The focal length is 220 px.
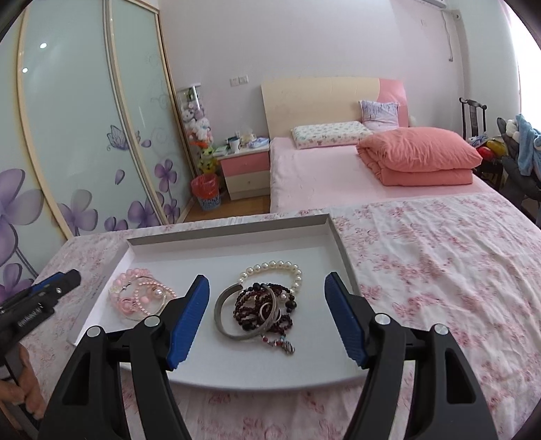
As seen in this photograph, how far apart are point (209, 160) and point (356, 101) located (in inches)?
61.09

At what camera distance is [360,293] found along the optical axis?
170mm

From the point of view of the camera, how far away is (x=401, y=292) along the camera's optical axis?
194 mm

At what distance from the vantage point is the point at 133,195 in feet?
4.155

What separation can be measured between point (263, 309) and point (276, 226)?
0.122m

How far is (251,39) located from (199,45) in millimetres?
524

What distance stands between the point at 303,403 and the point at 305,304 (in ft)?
0.337

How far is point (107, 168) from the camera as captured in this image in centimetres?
101.9

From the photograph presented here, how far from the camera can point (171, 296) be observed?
0.766 ft

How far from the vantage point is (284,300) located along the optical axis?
207 millimetres

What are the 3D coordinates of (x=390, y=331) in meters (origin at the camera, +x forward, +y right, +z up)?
(0.063, 0.045, -0.041)

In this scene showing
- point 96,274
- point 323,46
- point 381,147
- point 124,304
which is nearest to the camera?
point 124,304

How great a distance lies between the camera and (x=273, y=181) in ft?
4.172

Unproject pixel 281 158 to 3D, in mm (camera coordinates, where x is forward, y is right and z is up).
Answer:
(1519, 76, 441)

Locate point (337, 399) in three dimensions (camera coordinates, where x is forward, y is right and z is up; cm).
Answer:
(12.1, 5.4, -14.2)

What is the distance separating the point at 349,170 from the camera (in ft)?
3.959

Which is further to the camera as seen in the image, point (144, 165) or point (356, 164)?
point (144, 165)

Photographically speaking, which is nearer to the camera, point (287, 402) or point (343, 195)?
point (287, 402)

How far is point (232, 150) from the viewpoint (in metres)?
1.872

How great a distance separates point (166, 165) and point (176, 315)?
6.254 feet

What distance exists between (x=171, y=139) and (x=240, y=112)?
0.716 metres

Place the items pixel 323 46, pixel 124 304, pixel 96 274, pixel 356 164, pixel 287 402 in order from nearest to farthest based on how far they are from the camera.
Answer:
1. pixel 287 402
2. pixel 124 304
3. pixel 96 274
4. pixel 356 164
5. pixel 323 46

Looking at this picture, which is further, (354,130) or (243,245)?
(354,130)
